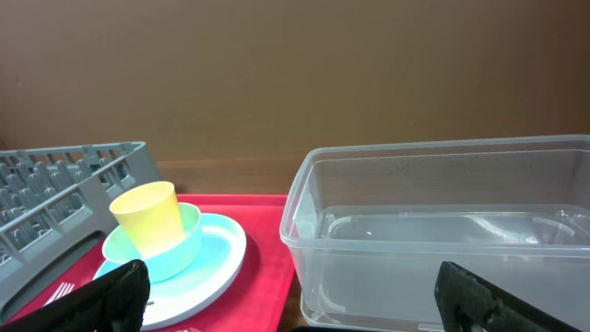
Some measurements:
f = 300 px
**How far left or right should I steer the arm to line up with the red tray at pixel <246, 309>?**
left: 4.7 cm

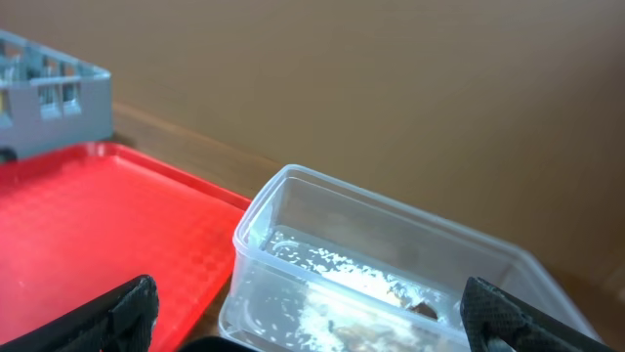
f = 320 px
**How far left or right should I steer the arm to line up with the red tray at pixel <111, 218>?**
left: 22.8 cm

